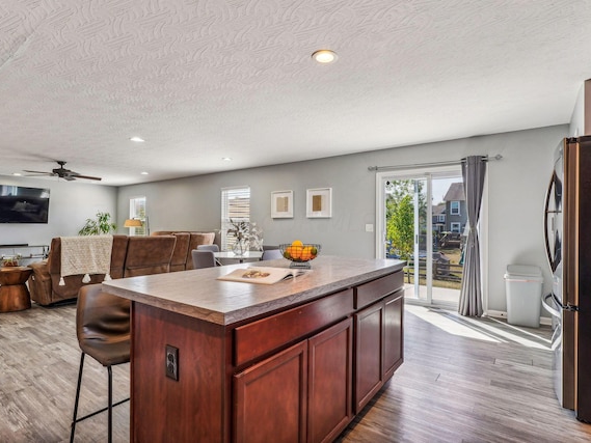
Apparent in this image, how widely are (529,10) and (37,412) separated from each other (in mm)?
3691

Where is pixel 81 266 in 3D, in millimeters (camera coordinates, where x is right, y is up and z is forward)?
(-2938, -615, 4738)

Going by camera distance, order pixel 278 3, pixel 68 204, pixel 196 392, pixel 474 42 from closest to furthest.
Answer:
pixel 196 392 < pixel 278 3 < pixel 474 42 < pixel 68 204

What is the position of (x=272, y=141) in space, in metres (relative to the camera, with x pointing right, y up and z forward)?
(-0.31, 1.12, 4.72)

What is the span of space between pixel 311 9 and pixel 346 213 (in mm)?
3865

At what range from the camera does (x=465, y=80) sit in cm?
266

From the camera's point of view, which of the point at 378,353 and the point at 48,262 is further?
the point at 48,262

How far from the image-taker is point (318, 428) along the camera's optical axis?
5.19ft

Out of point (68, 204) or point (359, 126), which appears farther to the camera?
point (68, 204)

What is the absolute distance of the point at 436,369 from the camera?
2.68 m

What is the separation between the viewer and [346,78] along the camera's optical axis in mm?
2663

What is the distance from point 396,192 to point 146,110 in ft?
11.5

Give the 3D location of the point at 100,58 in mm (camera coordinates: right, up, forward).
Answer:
(-1363, 1142, 2404)

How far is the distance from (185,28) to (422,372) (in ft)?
9.67

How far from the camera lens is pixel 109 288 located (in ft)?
5.11

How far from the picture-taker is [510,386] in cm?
239

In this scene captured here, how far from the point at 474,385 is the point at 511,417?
402 millimetres

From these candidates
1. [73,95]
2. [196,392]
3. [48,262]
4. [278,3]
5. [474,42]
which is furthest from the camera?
[48,262]

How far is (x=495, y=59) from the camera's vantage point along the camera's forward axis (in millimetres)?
2320

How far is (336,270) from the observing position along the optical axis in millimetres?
2103

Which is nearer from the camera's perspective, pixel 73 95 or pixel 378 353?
pixel 378 353

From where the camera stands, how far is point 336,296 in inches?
67.0

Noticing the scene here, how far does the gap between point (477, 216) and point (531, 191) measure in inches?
25.7
